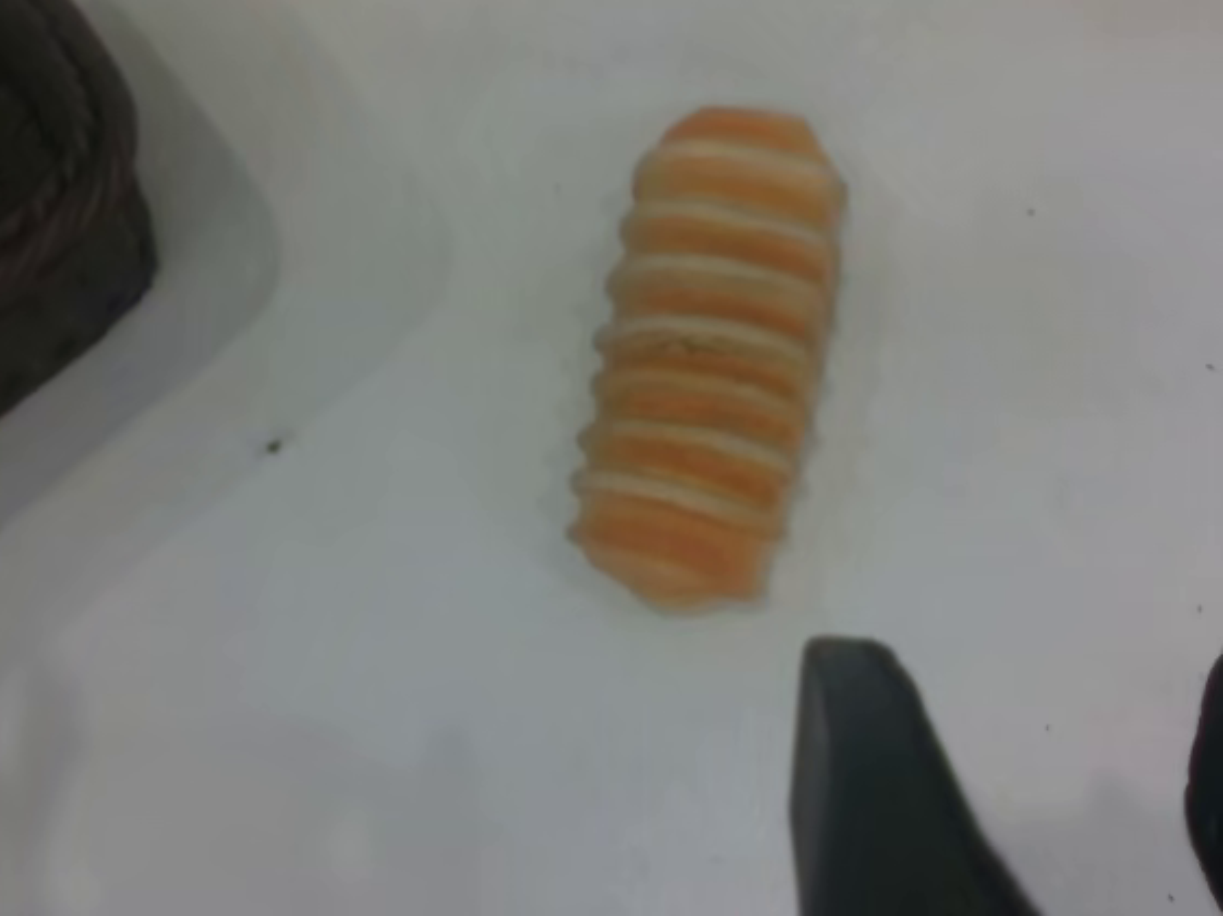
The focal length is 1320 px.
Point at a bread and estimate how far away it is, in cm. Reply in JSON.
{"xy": [713, 363], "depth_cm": 35.6}
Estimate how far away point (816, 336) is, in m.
0.369
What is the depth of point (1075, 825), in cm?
33.6
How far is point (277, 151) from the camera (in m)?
0.466
